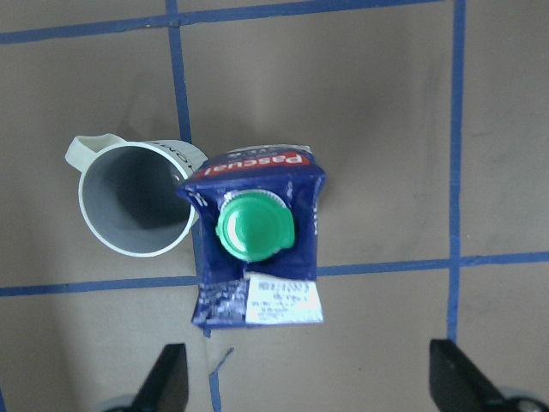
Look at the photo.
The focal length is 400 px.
Which vertical adjustment, up or down in the camera picture, aims the jaws straight at the cup near <132, 209>? Tell me briefly.

Go up to aim at the cup near <132, 209>.

Lateral offset direction of the cup near <132, 209> relative to the TCP: left or right? Tell me briefly.

That's left.

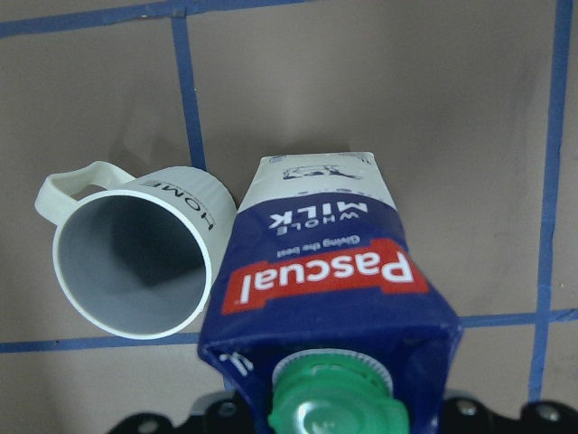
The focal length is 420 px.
Which vertical adjustment, up or down in the camera picture, aims the jaws straight at the cup near <139, 246>? Tell me briefly.

Go up to aim at the cup near <139, 246>.

Lateral offset direction of the cup near <139, 246> relative to the TCP: left or right? Tell me briefly.

That's left.

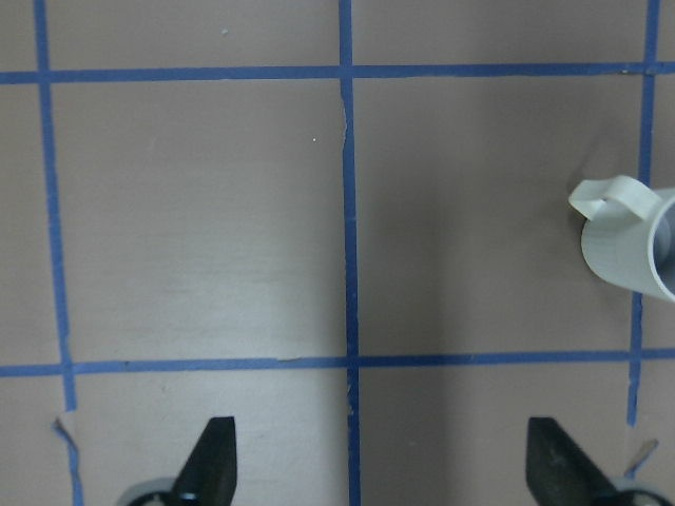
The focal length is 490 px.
Which vertical adjustment, up or down in the camera picture, aims the jaws straight at the cup near <629, 229>? Tell me briefly.

Go up to aim at the cup near <629, 229>.

Lateral offset direction of the cup near <629, 229> relative to the TCP: left or right? Tell me briefly.

That's right.

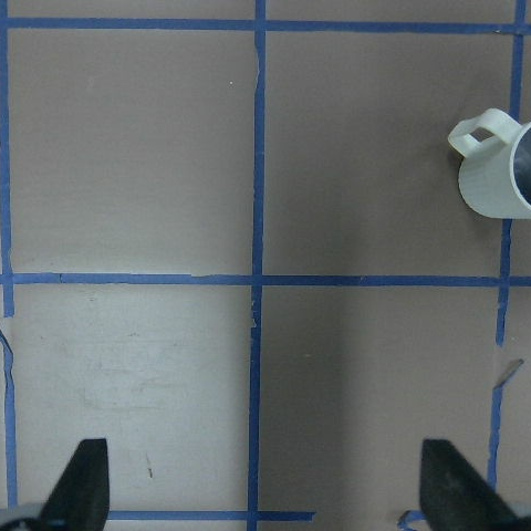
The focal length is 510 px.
Which vertical adjustment, up or down in the camera picture, aims the jaws straight at the cup near <513, 188>? Tell me briefly.

Go up to aim at the cup near <513, 188>.

Lateral offset direction of the cup near <513, 188> relative to the TCP: left or right? Tell me briefly.

That's right.

